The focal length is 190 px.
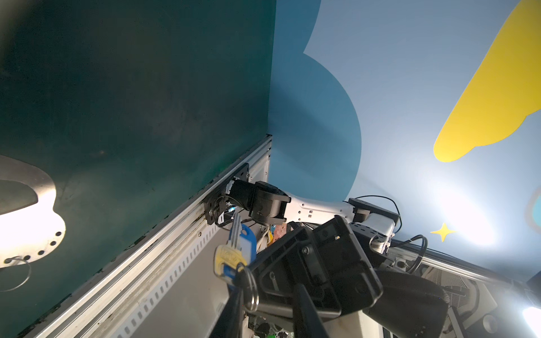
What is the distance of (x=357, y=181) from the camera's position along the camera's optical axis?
2.233 feet

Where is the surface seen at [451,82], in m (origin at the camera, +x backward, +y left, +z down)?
(-0.475, -0.464, -0.250)

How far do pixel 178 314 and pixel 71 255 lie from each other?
0.953 feet

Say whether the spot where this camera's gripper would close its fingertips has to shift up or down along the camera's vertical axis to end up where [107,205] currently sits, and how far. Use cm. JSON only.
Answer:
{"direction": "up", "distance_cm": 3.3}

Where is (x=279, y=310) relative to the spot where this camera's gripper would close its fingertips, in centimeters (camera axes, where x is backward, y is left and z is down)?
(-2.9, -0.9, 2.3)

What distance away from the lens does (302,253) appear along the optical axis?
16.5cm

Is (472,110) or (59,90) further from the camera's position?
(472,110)

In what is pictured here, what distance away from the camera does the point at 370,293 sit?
14.7 cm

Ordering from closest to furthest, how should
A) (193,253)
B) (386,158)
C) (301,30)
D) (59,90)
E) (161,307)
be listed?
(59,90), (161,307), (193,253), (301,30), (386,158)

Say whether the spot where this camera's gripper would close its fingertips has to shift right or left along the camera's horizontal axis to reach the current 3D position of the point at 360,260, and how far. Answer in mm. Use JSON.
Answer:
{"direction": "right", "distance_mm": 81}

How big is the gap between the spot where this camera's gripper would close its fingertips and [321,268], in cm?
8.0

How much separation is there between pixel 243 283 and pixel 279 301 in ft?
0.102

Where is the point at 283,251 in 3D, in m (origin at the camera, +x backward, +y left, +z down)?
(-0.157, -0.015, 0.049)

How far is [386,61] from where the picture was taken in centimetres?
50.0

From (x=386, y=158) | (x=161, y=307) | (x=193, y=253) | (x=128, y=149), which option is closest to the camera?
(x=128, y=149)

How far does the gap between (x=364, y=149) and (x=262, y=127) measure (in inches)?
13.54

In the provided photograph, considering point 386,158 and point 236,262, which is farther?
point 386,158

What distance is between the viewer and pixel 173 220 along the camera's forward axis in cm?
32.2

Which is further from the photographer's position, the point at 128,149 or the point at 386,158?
the point at 386,158

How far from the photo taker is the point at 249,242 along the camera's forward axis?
0.143m

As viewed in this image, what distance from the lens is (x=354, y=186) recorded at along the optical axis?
69.1 centimetres

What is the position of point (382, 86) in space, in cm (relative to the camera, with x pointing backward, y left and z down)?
(-52.8, -32.5, -26.6)

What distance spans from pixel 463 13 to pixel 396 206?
1.595ft

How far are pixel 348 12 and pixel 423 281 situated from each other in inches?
22.97

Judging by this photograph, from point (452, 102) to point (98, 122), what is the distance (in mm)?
732

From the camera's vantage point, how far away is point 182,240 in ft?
1.166

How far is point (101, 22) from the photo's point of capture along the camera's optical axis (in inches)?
6.65
